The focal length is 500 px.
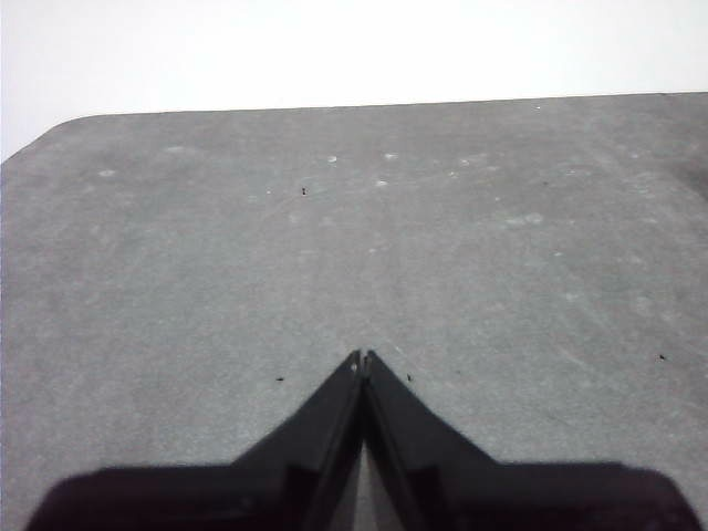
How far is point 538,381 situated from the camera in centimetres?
27.7

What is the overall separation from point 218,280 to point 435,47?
47.4cm

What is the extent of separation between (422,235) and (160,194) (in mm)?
260

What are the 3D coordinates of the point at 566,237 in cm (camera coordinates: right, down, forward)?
(16.3, -2.3, 40.2)

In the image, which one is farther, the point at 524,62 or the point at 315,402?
the point at 524,62

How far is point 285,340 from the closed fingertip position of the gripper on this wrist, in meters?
0.185

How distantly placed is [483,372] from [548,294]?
0.090m

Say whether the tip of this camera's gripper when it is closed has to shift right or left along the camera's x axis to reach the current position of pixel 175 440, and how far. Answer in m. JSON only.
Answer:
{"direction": "left", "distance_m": 0.093}

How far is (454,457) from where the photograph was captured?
0.262 ft

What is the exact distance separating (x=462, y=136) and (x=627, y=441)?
0.427 m

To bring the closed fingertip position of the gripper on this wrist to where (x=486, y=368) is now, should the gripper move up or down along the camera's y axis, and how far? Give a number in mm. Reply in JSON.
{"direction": "down", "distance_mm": 32}

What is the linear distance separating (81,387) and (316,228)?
21.1cm

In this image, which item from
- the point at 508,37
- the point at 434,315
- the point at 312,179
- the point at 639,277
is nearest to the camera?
the point at 434,315

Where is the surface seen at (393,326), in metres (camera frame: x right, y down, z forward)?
(0.020, 0.039, 0.318)

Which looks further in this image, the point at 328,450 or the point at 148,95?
the point at 148,95

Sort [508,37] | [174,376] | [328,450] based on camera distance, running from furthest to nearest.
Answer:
1. [508,37]
2. [174,376]
3. [328,450]

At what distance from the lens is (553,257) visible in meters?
0.378

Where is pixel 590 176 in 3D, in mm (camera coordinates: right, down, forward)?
(223, -88, 495)

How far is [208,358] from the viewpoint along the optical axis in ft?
0.981

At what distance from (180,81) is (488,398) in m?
0.611

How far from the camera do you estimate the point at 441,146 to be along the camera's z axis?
0.572 metres

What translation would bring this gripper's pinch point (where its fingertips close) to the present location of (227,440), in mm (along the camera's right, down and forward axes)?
(-67, 60, 118)

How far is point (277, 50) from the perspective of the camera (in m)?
0.666

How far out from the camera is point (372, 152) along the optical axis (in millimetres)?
566

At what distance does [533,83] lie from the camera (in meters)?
0.701

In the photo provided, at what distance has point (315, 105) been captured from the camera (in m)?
0.708

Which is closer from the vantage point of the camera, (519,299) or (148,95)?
(519,299)
